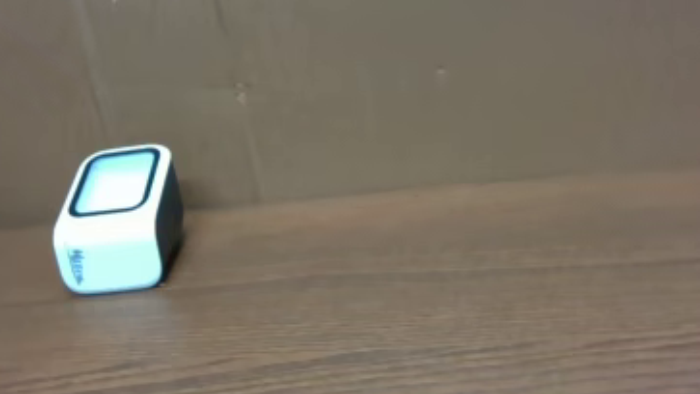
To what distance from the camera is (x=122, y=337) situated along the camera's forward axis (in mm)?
457

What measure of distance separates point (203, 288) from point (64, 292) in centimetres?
13.1

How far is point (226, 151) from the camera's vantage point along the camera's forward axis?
63.5cm

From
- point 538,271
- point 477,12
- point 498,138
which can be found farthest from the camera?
point 498,138

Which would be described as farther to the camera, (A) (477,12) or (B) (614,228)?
(A) (477,12)

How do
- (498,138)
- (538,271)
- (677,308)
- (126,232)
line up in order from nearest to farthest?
1. (677,308)
2. (538,271)
3. (126,232)
4. (498,138)

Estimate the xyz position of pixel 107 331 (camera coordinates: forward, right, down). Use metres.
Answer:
(0.468, -0.187, 0.103)

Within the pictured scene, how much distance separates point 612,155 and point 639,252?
0.502ft

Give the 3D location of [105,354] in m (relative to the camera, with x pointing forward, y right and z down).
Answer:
(0.439, -0.177, 0.113)

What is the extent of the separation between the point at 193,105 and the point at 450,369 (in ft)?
1.239

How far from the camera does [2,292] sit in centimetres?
54.6

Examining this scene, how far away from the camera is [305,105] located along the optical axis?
1.999ft

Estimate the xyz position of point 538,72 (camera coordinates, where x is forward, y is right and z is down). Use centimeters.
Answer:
(57.7, 17.0, -11.2)

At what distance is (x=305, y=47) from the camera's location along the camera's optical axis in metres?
0.587

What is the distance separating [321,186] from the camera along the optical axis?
0.642 m

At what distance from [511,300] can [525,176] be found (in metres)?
0.209

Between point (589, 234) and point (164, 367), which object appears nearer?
point (164, 367)

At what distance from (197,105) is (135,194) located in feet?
0.432

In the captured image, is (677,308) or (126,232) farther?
(126,232)

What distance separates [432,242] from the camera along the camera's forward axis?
20.80 inches

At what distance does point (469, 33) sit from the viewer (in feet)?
1.866

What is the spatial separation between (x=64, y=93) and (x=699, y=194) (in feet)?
1.977

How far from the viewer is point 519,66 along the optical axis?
0.577m
